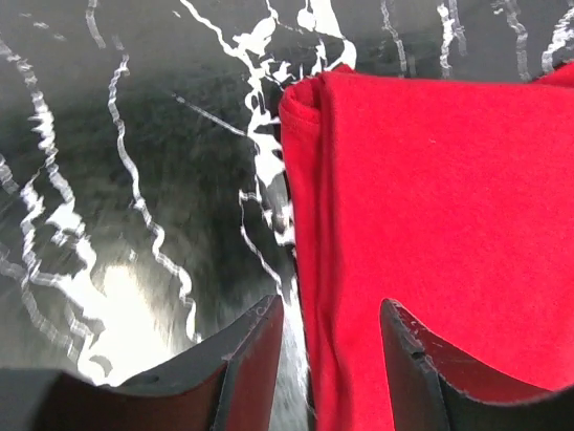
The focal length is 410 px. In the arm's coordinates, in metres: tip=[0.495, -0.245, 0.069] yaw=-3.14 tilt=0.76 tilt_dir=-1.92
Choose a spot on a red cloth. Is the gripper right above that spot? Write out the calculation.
Red cloth: pixel (504, 209)
Going straight down, the gripper lands at: (302, 282)
Error right in the image ≈ 0.100 m
Error up in the image ≈ 0.034 m
Image right, in the arm's axes = (cos(yaw), sin(yaw)) = (cos(-3.14), sin(-3.14)) = (-1.000, -0.002)
Image up, in the arm's axes = (-sin(yaw), cos(yaw)) = (0.002, -1.000)
Move = error right · image right + error up · image up = 0.100 · (-1.000, -0.002) + 0.034 · (0.002, -1.000) = (-0.100, -0.034) m
Target = tip + move = (0.495, -0.245) + (-0.100, -0.034) = (0.395, -0.279) m
Distance to move = √((-0.100)² + (-0.034)²) = 0.106 m
Lined up (within 0.02 m)? 0.106 ≥ 0.02, so no
